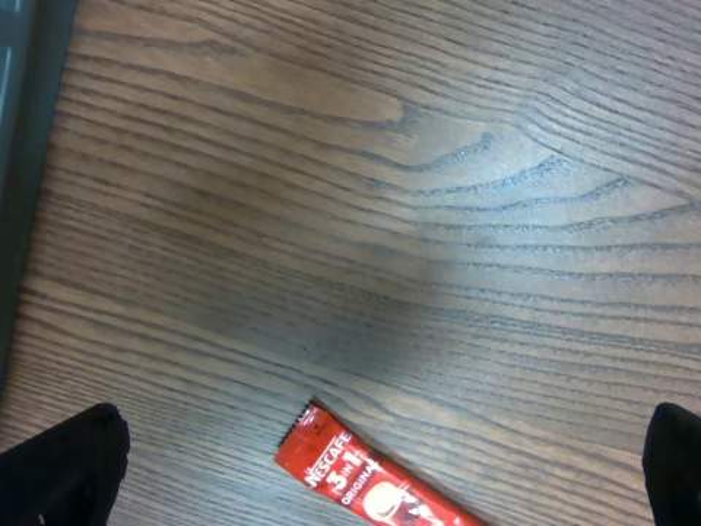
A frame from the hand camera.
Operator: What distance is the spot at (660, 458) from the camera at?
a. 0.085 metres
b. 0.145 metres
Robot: a. 0.085 metres
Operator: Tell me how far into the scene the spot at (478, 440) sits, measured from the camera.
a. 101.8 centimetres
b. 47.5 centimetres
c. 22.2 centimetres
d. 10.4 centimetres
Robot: c. 22.2 centimetres
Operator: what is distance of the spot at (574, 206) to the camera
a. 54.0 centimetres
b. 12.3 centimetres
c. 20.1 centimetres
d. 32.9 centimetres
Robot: c. 20.1 centimetres
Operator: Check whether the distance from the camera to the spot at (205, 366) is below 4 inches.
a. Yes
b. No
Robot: b. No
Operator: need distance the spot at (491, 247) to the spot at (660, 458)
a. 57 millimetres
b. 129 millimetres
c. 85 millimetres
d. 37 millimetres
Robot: b. 129 millimetres
